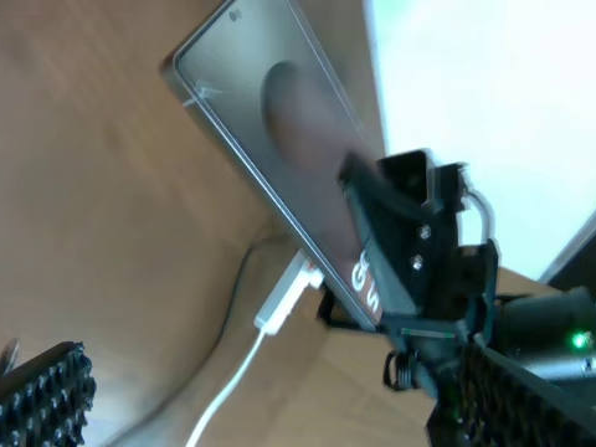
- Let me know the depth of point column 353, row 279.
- That's 7.9 inches.
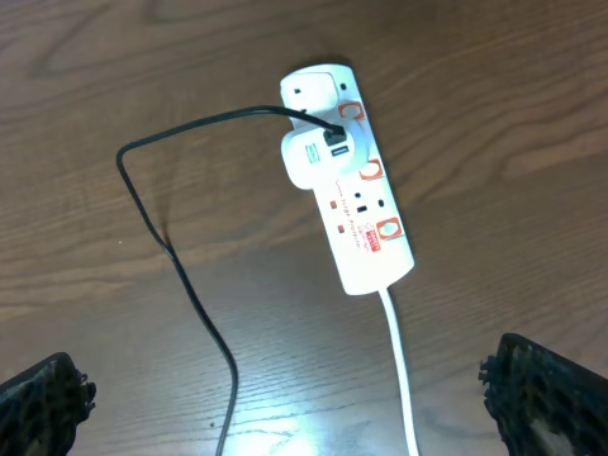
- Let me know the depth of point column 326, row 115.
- That's 14.3 inches.
